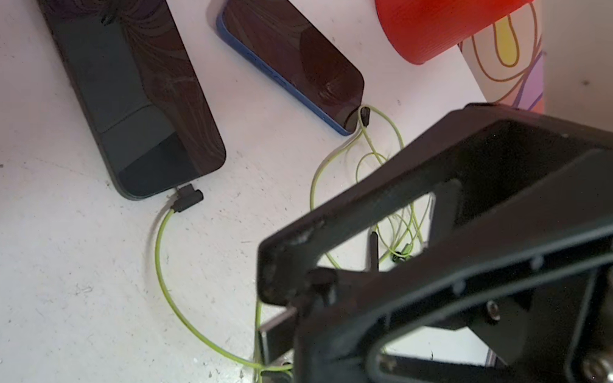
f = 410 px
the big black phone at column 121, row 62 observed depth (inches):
9.5
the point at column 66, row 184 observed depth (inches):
8.4
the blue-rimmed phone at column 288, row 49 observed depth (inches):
12.9
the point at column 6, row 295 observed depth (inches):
7.4
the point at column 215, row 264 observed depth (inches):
10.1
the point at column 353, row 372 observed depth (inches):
3.2
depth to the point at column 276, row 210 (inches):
11.6
